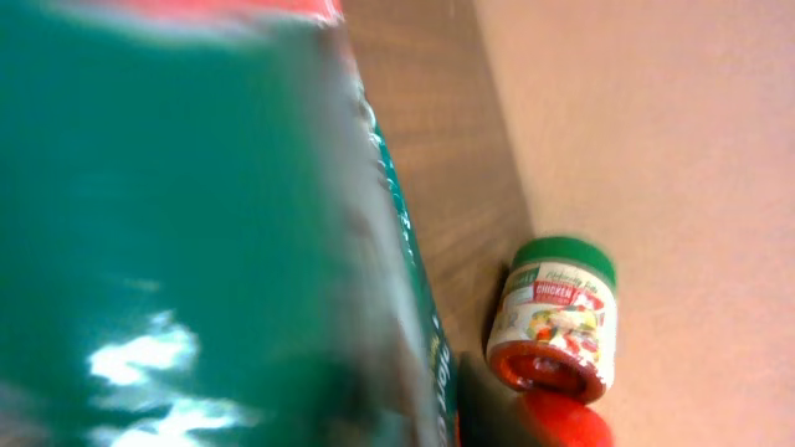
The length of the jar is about 91 millimetres.
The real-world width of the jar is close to 62 millimetres.
